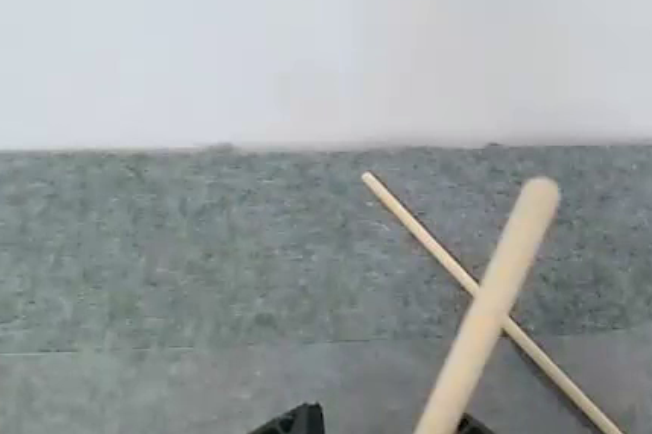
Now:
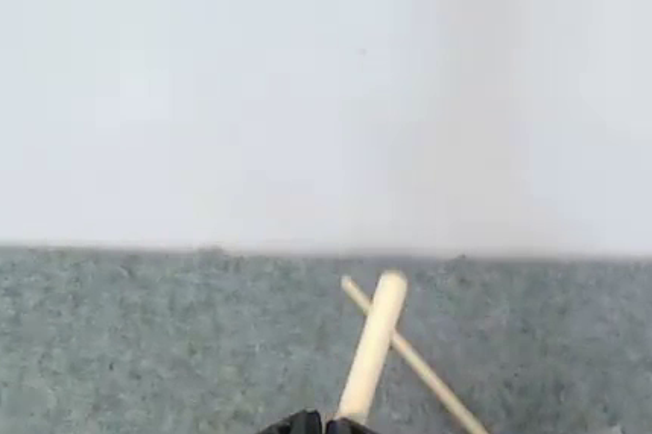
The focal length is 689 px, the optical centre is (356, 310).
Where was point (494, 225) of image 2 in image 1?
[528, 106]
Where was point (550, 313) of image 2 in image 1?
[589, 201]
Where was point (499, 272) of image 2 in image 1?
[533, 159]
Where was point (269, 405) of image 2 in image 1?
[293, 310]
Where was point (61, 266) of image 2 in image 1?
[64, 170]
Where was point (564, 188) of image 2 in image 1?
[607, 60]
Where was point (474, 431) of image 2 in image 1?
[509, 329]
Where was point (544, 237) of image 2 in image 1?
[583, 118]
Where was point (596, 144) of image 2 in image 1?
[644, 6]
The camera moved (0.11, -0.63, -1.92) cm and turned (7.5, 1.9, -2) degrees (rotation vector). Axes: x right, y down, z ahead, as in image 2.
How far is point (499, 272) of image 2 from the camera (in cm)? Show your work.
Match in image 1: (533, 159)
Lens distortion: small
Without the rotation = (533, 159) rotated by (-7.5, -1.9, 2) degrees = (509, 258)
Parallax in y = 258 - 272 = -14 px
Pixels from centre = 258 - 310 = -52 px
Depth = (focal length × move down - pixels from centre × move ahead) / parallax = (689 × (-0.63) - (-52) × (-1.92)) / (-14) = (-434.07 - 99.84) / (-14) = -533.91 / (-14) = 38.1 cm
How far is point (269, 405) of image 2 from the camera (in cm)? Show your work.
Match in image 1: (293, 310)
Lens distortion: small
Without the rotation = (293, 310) rotated by (-7.5, -1.9, 2) degrees = (268, 398)
Parallax in y = 398 - 405 = -7 px, too small to triangulate
Depth by eye ≈ 33.6 cm
